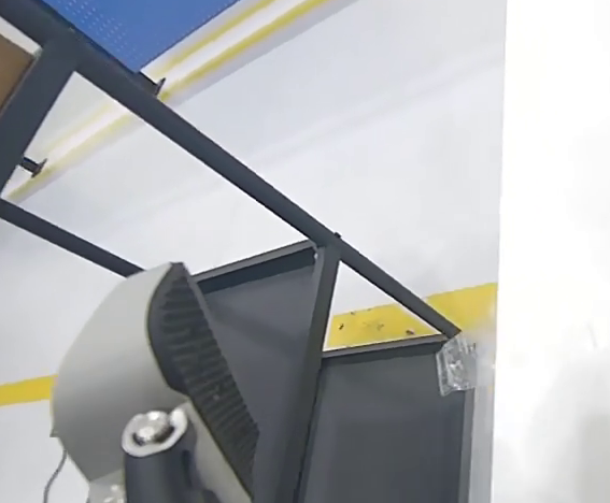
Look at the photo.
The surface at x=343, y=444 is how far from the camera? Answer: 900 mm.
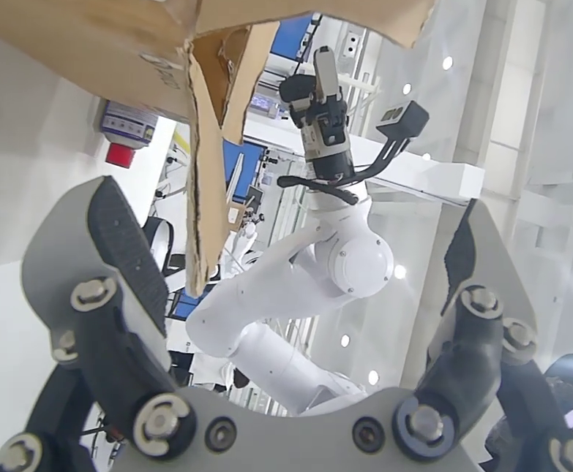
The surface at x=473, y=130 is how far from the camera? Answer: 5436 mm.
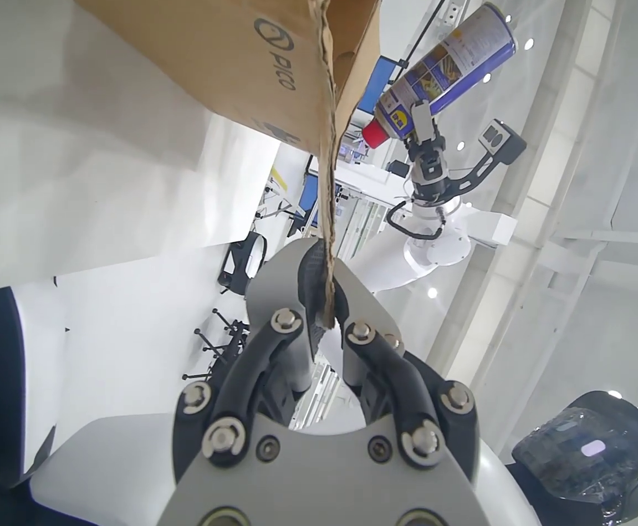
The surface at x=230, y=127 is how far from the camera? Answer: 442 mm.
